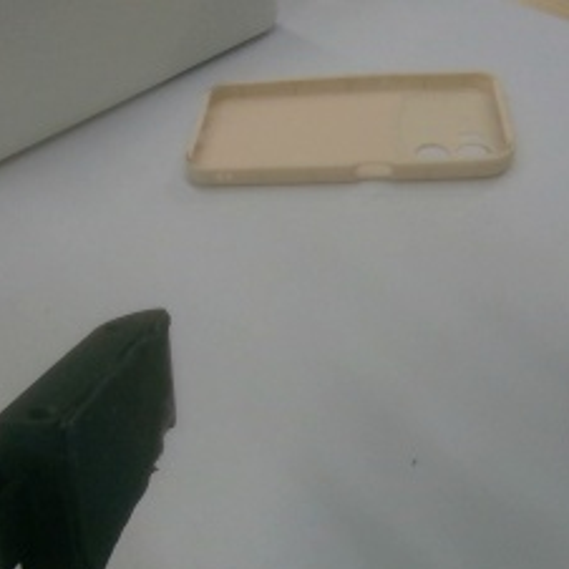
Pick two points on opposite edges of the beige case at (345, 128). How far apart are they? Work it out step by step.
True size ≈ 16.6 cm
Edges: (198, 133), (510, 123)
Size in pixels = √((510 − 198)² + (133 − 123)²) = 312 px
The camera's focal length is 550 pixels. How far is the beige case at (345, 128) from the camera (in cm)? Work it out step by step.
Depth = focal length × true size ÷ size in pixels = 550 × 16.6 ÷ 312 = 29.3 cm
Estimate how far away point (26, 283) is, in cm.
25.0
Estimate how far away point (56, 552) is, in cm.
6.7
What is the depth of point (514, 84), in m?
0.305
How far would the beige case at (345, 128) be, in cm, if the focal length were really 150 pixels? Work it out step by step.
Depth = focal length × true size ÷ size in pixels = 150 × 16.6 ÷ 312 = 8.0 cm
